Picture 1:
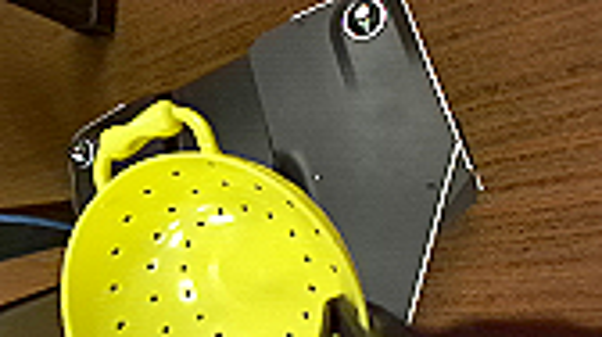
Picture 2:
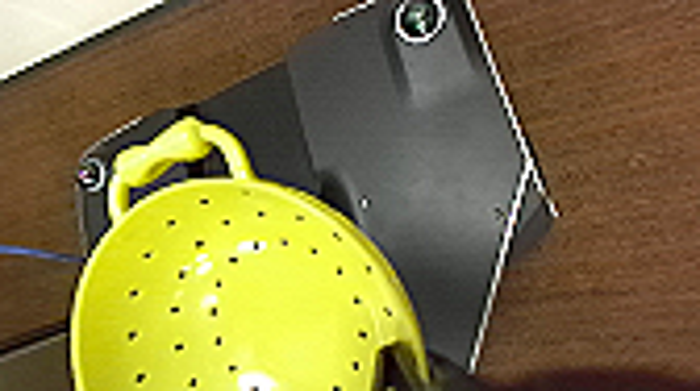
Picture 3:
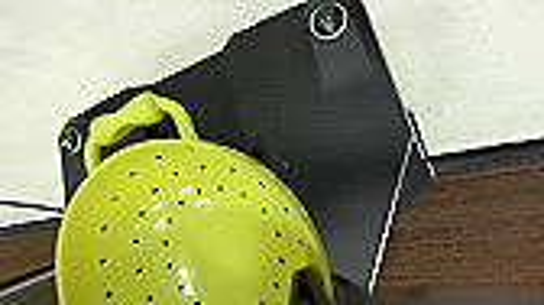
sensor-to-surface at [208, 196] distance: 15.0 centimeters
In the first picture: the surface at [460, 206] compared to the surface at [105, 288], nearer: the surface at [105, 288]
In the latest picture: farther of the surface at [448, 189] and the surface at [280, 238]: the surface at [448, 189]
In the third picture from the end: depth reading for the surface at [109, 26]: 82.7 centimeters
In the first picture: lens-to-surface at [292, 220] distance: 14.6 centimeters
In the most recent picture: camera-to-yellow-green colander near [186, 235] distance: 15.2 centimeters
